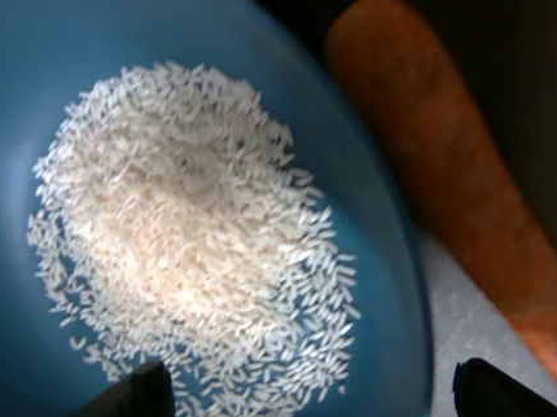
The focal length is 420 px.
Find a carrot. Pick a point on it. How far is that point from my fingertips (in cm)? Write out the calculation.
Where the fingertips would meet: at (306, 383), depth ≈ 9.5 cm
Carrot: at (394, 70), depth ≈ 10.0 cm
Forward = object depth − fingertip depth = 10.0 − 9.5 = 0.5 cm
Right of the fingertips ≈ 2.1 cm
Down from the fingertips ≈ -7.3 cm
Total distance = √(forward² + right² + down²) = √(0.5² + 2.1² + (-7.3)²) = 7.6 cm
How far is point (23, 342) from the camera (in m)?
0.18
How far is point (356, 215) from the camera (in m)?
0.13
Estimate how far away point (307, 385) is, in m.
0.16
